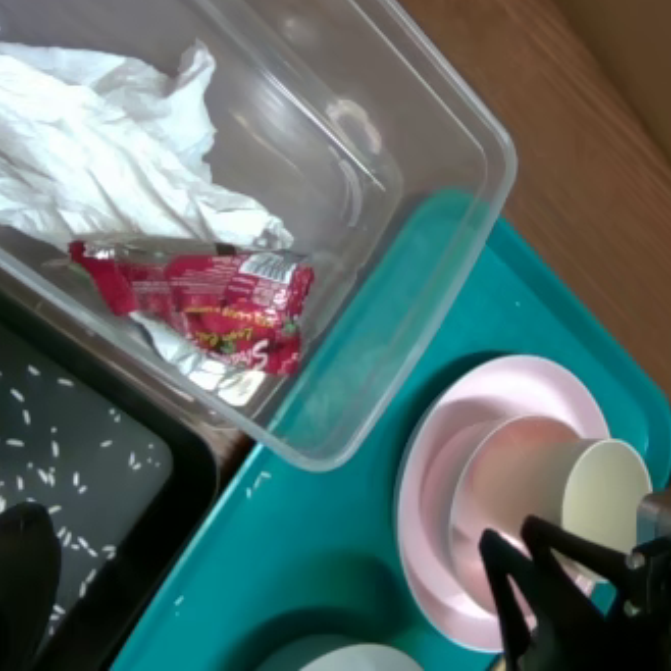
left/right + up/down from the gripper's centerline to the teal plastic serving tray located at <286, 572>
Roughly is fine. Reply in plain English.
0.05 m to the left and 0.22 m down, then it's aligned.
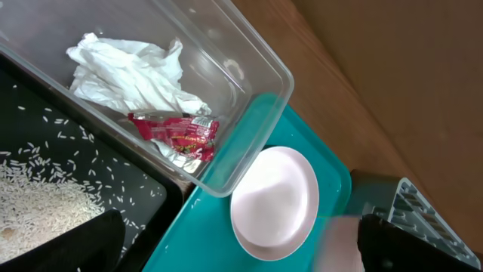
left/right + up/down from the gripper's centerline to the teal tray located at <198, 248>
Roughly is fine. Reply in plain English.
0.06 m to the left and 0.23 m down, then it's aligned.
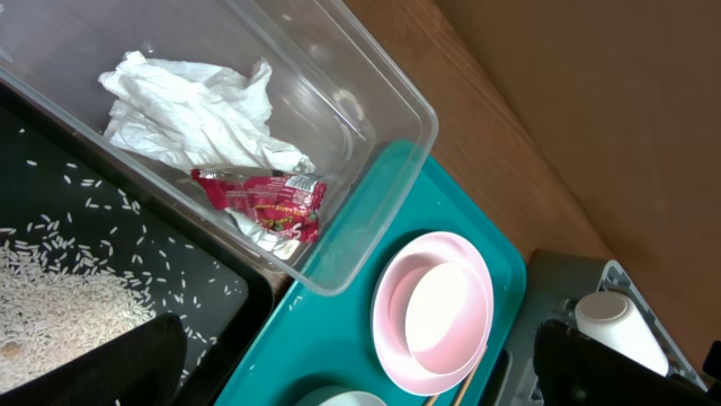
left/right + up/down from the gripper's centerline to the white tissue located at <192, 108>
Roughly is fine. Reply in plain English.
0.13 m to the left and 0.02 m up, then it's aligned.
